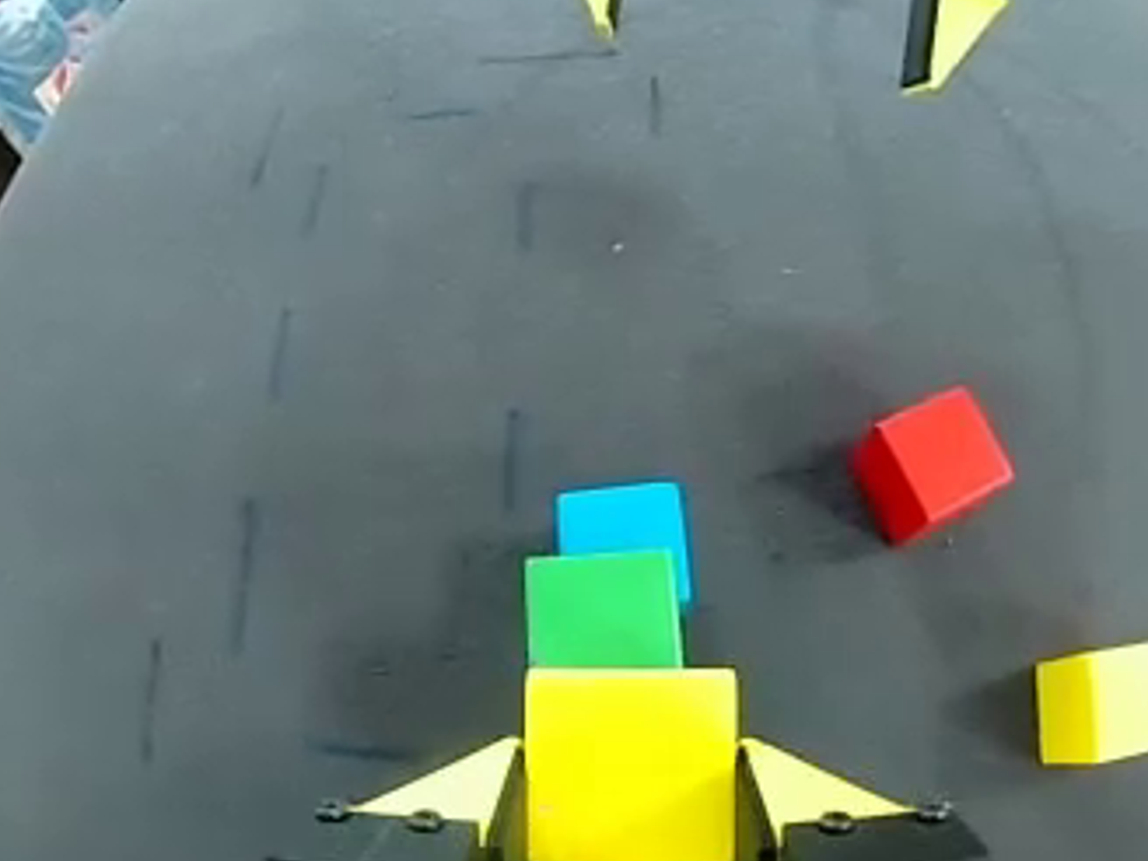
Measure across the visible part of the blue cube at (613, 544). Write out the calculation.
Real size: about 3.1 cm
Opposite edges: (558, 544), (687, 544)
Size in the image = 687 - 558 = 129 px
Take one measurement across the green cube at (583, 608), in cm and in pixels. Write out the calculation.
Real size: about 2.9 cm
Opposite edges: (526, 608), (677, 608)
Size in the image = 677 - 526 = 151 px
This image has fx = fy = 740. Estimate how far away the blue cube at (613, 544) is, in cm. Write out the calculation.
Depth = focal length * real size / size in the image = 740 * 3.1 / 129 = 17.8 cm
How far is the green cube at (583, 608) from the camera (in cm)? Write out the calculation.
Depth = focal length * real size / size in the image = 740 * 2.9 / 151 = 14.2 cm
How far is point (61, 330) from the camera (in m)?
0.24
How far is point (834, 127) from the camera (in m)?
0.26
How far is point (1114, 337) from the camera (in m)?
0.23
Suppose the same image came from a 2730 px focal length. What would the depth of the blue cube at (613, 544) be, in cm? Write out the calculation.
Depth = focal length * real size / size in the image = 2730 * 3.1 / 129 = 65.6 cm
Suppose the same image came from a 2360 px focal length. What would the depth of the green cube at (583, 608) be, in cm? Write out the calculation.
Depth = focal length * real size / size in the image = 2360 * 2.9 / 151 = 45.3 cm
